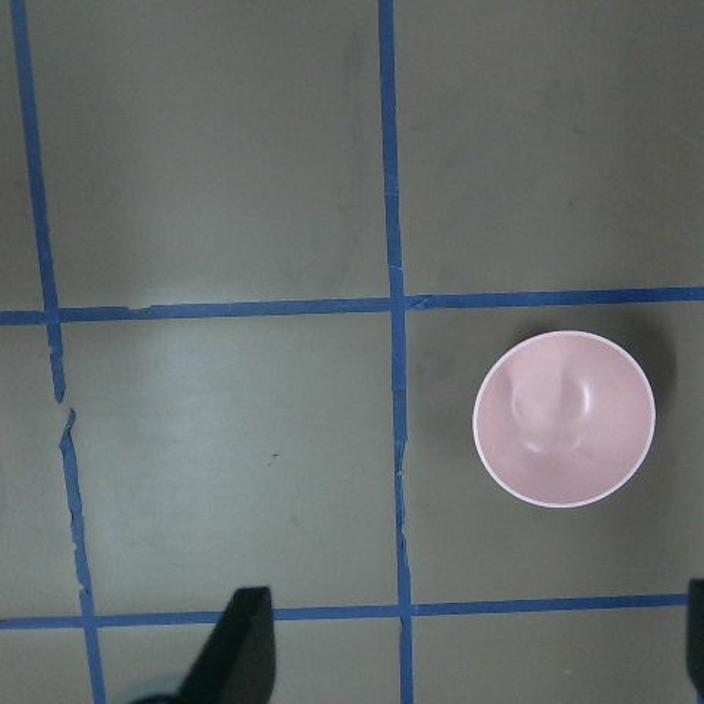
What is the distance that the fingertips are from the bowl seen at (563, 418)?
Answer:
Distance is 34.6 centimeters.
